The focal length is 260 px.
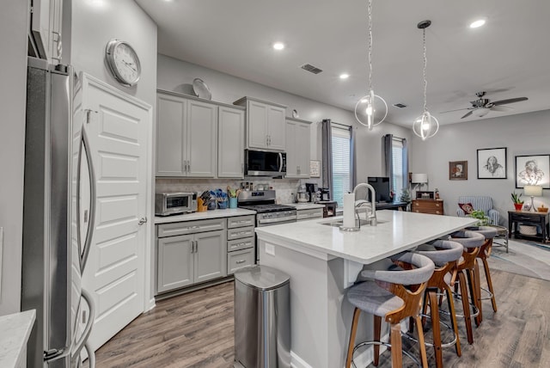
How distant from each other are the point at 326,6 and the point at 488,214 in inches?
275

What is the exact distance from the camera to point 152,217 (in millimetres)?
2832

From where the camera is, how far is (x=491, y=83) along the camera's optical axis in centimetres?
462

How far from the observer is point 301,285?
6.12 feet

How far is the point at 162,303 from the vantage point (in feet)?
9.73

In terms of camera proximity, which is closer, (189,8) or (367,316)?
(367,316)

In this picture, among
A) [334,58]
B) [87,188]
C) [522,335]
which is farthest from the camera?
[334,58]

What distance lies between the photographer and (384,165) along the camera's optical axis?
24.7ft

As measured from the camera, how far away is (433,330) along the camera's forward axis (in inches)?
73.4

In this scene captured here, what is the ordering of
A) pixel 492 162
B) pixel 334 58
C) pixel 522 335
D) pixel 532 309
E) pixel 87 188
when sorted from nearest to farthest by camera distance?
1. pixel 87 188
2. pixel 522 335
3. pixel 532 309
4. pixel 334 58
5. pixel 492 162

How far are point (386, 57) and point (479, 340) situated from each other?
136 inches

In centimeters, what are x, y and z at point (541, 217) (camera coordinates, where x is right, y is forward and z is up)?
(603, 592, -75)

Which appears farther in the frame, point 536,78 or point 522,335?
point 536,78

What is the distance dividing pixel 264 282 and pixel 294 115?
154 inches

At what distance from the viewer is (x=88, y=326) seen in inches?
42.2

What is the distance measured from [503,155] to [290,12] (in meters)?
7.22

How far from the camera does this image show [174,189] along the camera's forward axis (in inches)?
146

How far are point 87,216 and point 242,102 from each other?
279cm

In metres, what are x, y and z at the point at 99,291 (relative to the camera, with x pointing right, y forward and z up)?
(-1.43, 2.14, -0.87)

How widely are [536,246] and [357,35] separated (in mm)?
6162

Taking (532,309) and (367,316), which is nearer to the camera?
(367,316)

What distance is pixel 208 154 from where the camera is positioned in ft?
12.1

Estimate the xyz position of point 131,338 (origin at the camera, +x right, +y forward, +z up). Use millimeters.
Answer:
(-1255, 2285, -1345)
